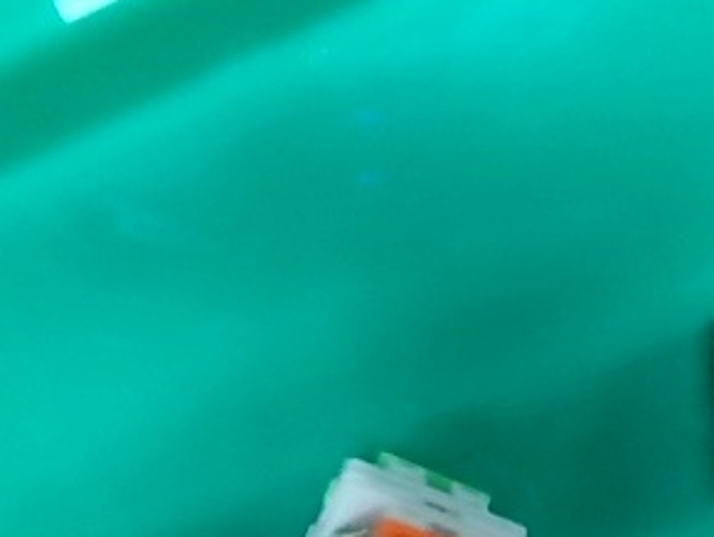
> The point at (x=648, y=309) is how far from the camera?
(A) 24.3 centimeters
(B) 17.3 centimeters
(B)
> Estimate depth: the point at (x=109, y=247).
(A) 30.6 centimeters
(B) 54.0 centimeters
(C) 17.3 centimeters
(C)
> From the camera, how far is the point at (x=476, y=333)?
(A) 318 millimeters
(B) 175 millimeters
(B)
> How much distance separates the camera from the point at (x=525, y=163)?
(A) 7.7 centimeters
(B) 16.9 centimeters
(B)
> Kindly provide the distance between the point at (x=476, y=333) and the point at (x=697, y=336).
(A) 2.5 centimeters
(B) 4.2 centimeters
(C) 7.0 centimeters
(B)
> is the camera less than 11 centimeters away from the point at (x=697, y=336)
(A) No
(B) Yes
(A)
